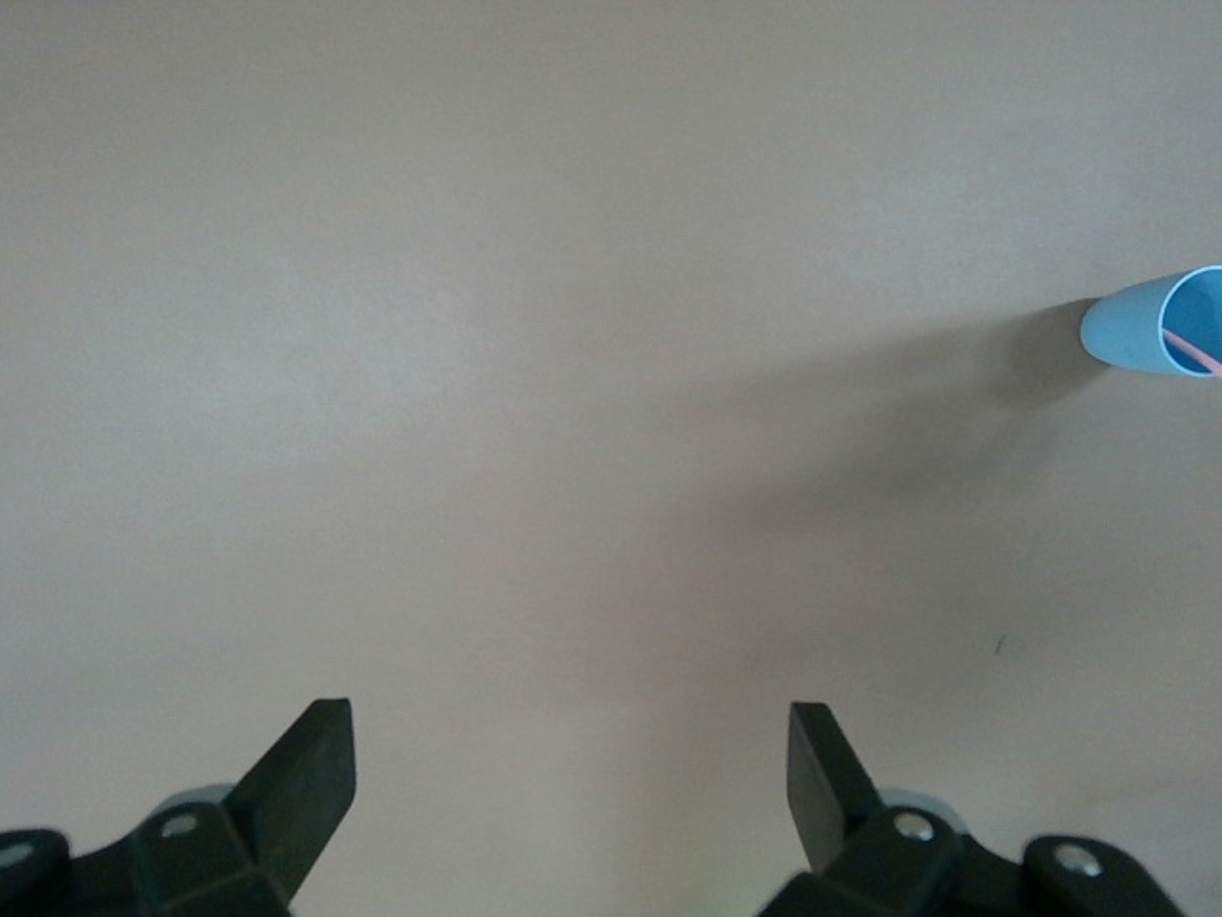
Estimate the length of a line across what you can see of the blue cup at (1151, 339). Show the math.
Actual size ≈ 6.5 cm
Edges: (1151, 281), (1151, 371)
Apparent size = 371 - 281 = 90 px
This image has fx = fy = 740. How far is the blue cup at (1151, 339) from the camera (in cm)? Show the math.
Depth = focal length × actual size / apparent size = 740 × 6.5 / 90 = 53.4 cm
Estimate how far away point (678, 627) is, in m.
0.642
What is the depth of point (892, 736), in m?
0.665
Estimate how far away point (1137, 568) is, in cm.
65.2
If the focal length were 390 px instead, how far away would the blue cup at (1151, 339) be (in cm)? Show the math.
Depth = focal length × actual size / apparent size = 390 × 6.5 / 90 = 28.2 cm
